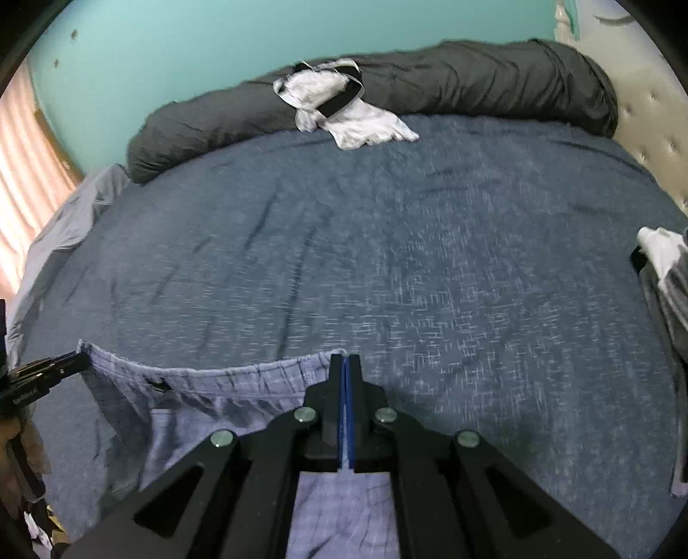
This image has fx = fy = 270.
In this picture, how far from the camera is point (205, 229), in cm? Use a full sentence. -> From the lens, point (205, 229) is about 46.7 centimetres away.
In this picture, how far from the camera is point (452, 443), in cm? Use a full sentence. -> From the lens, point (452, 443) is about 6.5 centimetres away.
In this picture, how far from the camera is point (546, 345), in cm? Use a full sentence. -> From the lens, point (546, 345) is about 21.9 centimetres away.
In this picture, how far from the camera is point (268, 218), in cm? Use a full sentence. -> From the lens, point (268, 218) is about 44.0 centimetres away.
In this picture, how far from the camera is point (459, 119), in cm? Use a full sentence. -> From the lens, point (459, 119) is about 53.1 centimetres away.
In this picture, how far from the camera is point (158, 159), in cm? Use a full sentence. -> From the lens, point (158, 159) is about 71.9 centimetres away.
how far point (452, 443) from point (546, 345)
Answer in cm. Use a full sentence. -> The distance from point (452, 443) to point (546, 345) is 24.2 centimetres.
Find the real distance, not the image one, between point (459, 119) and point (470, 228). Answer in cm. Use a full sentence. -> The distance from point (459, 119) to point (470, 228) is 43.2 centimetres.
